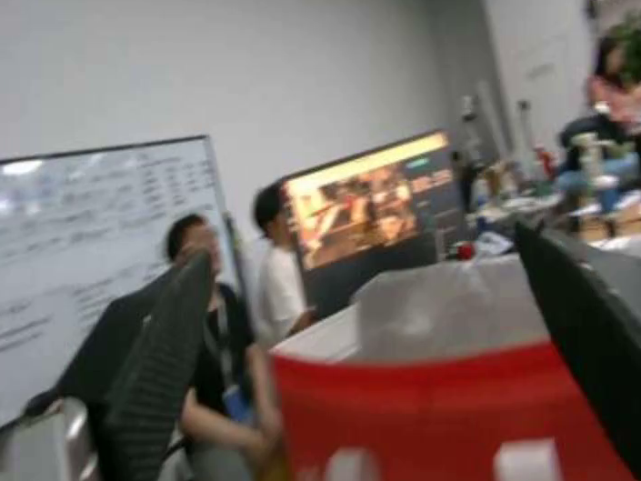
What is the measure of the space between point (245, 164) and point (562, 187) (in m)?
2.061

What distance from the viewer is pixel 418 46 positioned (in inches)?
226.52

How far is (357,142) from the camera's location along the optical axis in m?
4.342

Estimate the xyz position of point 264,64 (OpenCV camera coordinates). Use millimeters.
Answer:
(-456, -1065, 3542)

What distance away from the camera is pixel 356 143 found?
433.4cm

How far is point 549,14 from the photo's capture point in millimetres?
5212

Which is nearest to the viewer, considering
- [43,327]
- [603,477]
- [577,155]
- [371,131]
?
[603,477]

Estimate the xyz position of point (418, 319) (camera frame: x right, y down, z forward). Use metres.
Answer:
(0.114, 0.069, 0.519)

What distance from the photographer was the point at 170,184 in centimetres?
265.9

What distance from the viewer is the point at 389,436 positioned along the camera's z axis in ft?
0.865

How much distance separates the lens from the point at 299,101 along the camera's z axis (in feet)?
12.489

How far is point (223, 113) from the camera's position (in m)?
3.148

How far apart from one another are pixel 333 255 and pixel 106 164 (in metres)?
1.524

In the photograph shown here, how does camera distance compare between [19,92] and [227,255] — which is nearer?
[19,92]

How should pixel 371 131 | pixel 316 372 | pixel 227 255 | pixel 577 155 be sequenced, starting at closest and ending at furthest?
pixel 316 372 → pixel 577 155 → pixel 227 255 → pixel 371 131

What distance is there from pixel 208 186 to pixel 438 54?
431.6cm

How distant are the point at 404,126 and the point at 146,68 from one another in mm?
3120

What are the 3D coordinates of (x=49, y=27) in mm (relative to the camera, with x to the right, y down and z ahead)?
(-1457, -858, 2349)

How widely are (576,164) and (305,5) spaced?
263.4 cm

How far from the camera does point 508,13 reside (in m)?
5.440

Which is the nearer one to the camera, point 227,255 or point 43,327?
point 43,327

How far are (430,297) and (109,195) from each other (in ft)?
7.380

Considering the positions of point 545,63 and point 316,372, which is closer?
point 316,372
